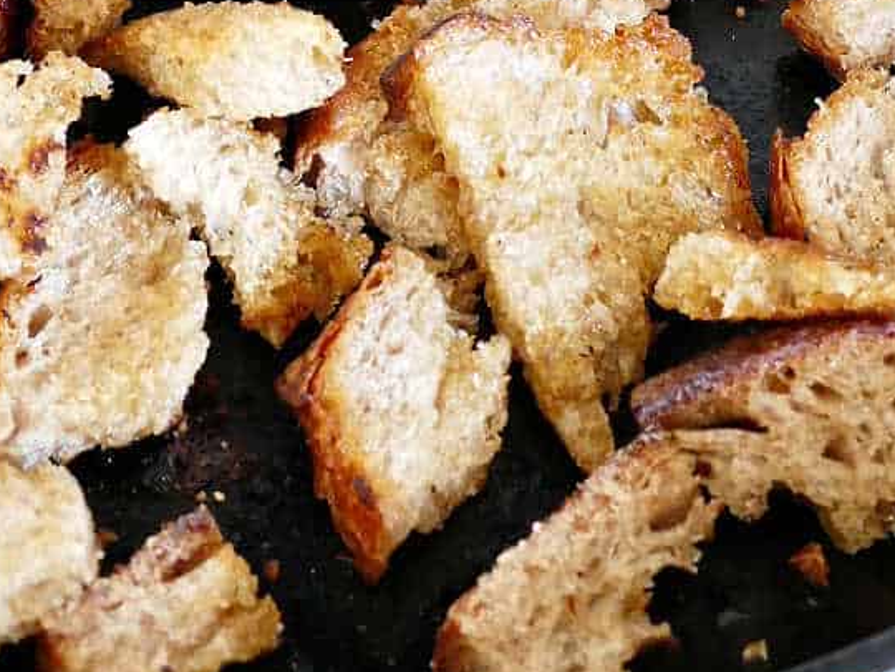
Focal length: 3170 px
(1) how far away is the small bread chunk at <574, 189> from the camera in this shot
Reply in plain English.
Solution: In camera coordinates, the small bread chunk at <574, 189> has a depth of 0.483 metres.
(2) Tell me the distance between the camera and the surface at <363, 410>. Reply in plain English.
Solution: The distance between the lens and the surface at <363, 410> is 0.455 metres.
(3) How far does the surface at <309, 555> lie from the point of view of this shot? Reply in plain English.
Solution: The z-distance from the camera to the surface at <309, 555> is 0.458 metres.
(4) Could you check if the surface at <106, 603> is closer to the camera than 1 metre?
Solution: yes
